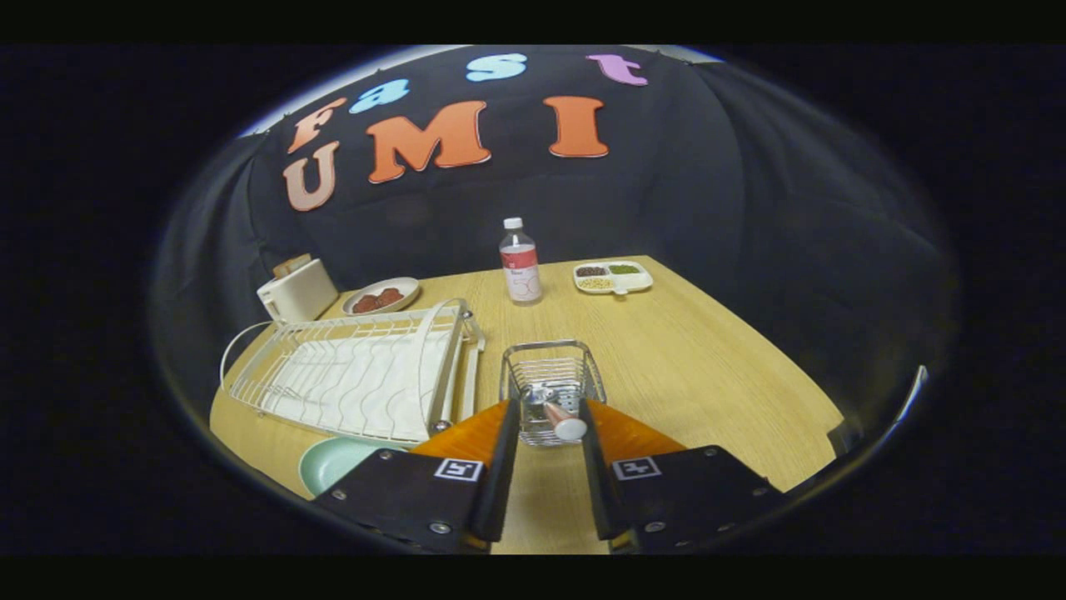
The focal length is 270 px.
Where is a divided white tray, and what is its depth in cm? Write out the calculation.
Position in the image: (613, 277)
Edge pixels: (573, 278), (652, 278)
Span in the image = 652 − 573 = 79 px
Physical span ≈ 16.3 cm
Depth = focal length × physical span / span in the image = 270 × 16.3 / 79 = 55.7 cm
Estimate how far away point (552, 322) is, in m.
0.441
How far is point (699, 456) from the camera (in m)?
0.070
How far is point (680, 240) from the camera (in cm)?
68.3
